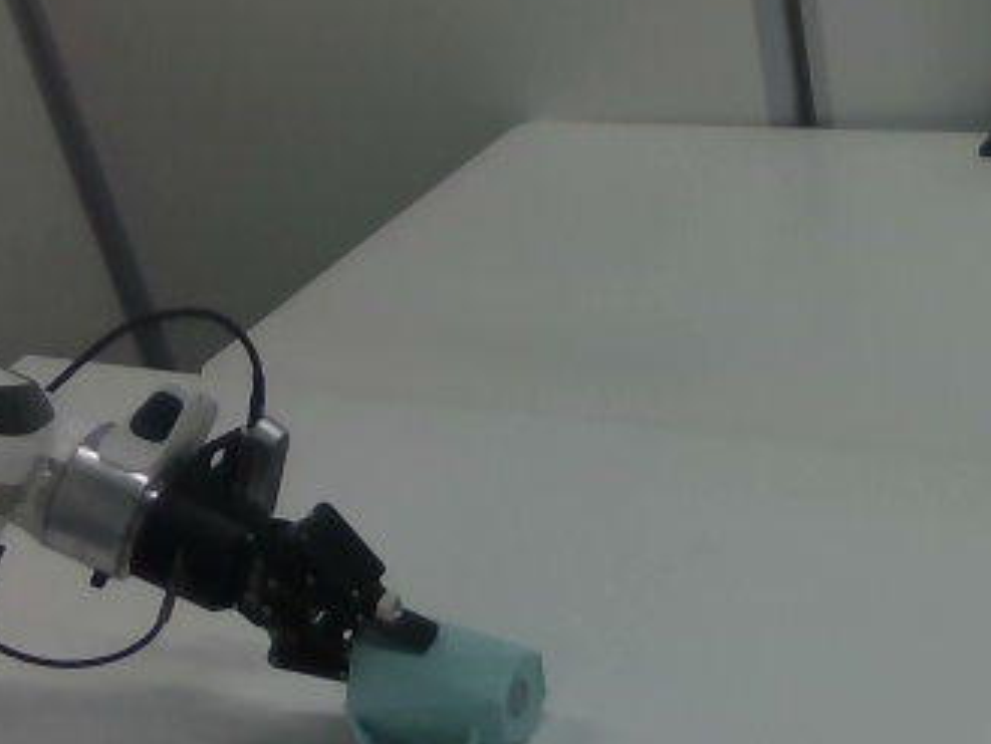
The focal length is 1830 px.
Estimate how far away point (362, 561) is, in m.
1.125
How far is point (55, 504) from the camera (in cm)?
110.2
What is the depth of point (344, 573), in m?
1.107
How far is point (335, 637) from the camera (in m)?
1.143
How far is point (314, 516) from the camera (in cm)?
110.3
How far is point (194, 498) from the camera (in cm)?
111.8
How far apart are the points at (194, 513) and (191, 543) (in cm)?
1.9
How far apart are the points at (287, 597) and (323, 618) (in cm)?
2.6
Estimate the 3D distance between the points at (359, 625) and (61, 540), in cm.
18.5
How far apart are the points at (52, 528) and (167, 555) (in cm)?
7.2
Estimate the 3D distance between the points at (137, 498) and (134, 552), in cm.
3.9
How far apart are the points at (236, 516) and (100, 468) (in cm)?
8.5
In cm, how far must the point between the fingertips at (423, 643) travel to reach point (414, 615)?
2.0
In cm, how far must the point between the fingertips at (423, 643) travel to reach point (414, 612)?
2.2
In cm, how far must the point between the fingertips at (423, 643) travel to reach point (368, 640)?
3.3
